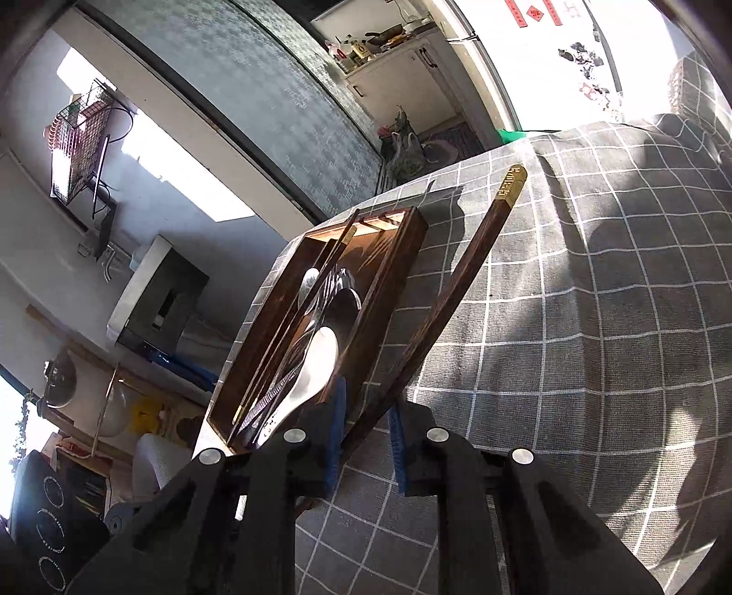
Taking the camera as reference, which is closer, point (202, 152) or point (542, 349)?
point (542, 349)

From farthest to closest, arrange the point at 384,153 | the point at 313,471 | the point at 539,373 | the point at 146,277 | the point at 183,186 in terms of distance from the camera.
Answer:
the point at 384,153 → the point at 146,277 → the point at 183,186 → the point at 539,373 → the point at 313,471

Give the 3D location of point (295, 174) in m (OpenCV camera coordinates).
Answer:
(-0.241, -0.462, 0.872)

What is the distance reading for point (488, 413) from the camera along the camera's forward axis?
140 millimetres

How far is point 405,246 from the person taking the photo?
23.9 centimetres

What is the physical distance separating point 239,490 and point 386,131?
186.2 centimetres

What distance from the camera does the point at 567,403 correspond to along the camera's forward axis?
11.3 cm

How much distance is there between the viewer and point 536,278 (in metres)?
0.16

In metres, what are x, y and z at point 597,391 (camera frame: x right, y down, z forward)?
(0.122, 0.043, 0.105)

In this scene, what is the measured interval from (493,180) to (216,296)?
1055 mm

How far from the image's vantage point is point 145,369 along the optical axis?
2.934 ft

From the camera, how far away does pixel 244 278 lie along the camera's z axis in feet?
2.88

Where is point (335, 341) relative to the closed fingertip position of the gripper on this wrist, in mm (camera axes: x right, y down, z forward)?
(-23, -12, 73)

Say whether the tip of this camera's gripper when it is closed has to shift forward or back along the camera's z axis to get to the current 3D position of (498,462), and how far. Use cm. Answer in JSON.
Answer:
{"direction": "back", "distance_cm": 6.0}

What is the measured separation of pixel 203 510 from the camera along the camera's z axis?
4.5 cm

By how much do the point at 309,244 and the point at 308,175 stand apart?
0.71 metres

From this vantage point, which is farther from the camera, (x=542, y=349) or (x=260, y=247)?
(x=260, y=247)

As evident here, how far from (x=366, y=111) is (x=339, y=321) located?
1.97 metres

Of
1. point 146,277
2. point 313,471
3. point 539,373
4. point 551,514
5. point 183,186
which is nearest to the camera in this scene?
point 551,514

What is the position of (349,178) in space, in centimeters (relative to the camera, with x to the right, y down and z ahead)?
(-7.1, -59.3, 118.6)

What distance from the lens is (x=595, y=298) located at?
0.425 ft

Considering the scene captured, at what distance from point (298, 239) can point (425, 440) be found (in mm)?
415

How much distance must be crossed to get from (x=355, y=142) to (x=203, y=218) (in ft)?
3.35

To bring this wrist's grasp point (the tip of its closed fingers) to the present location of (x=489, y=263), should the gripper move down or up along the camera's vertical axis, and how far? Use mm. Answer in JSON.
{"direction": "up", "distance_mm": 70}

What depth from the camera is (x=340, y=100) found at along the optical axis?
1.33 metres

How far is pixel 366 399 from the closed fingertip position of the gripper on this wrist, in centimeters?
7.3

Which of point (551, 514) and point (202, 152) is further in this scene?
point (202, 152)
